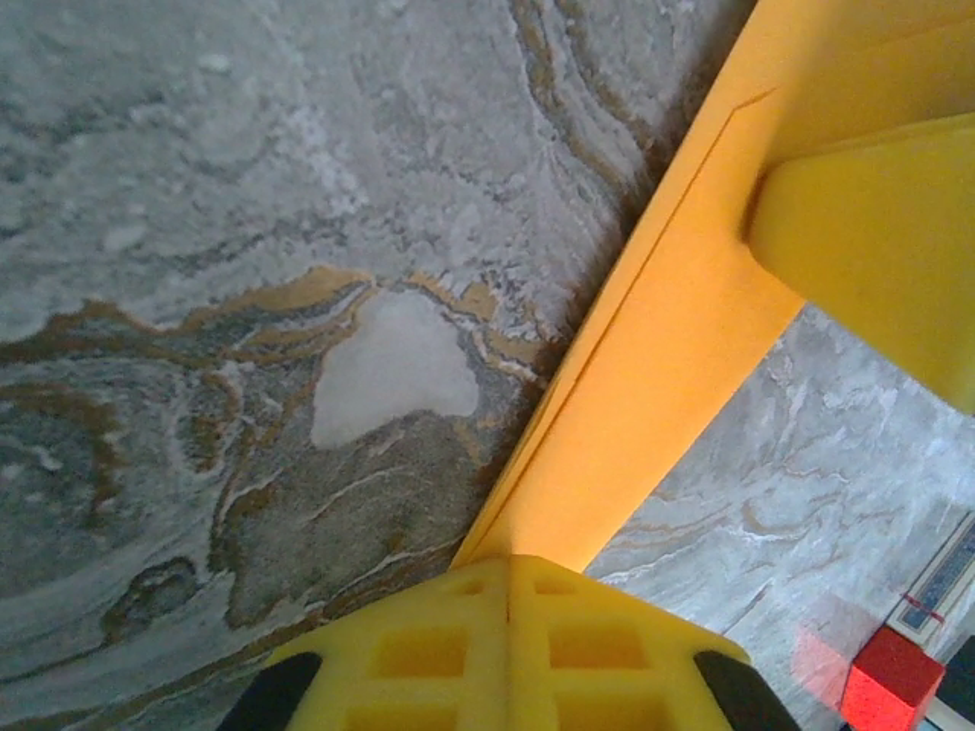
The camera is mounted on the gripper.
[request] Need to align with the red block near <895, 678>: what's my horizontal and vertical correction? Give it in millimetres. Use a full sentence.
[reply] 193 mm to the right and 190 mm down should do it.
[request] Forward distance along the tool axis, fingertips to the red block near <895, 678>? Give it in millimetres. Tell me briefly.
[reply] 128 mm.
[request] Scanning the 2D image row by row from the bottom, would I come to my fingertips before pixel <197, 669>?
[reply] No.
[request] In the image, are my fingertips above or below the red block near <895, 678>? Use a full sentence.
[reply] In the image, the fingertips are above the red block near <895, 678>.
